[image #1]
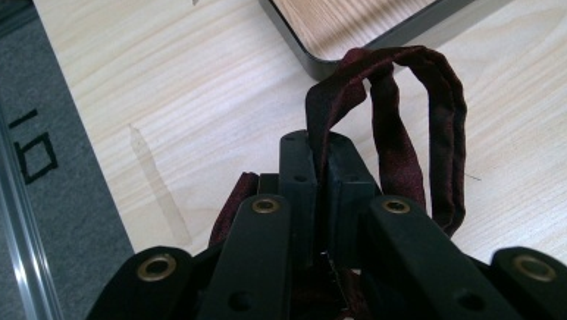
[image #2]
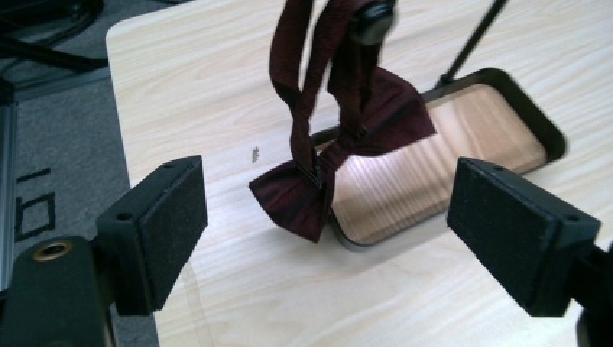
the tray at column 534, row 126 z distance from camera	270 mm
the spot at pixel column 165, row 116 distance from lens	301 mm
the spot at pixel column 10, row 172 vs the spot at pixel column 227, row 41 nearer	the spot at pixel column 227, row 41
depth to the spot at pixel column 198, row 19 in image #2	352 mm
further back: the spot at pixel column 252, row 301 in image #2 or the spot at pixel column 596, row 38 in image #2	the spot at pixel column 596, row 38 in image #2
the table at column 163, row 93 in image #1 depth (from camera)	216 mm
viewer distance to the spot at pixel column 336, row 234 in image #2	250 mm
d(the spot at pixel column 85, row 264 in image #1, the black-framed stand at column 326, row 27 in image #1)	944 mm
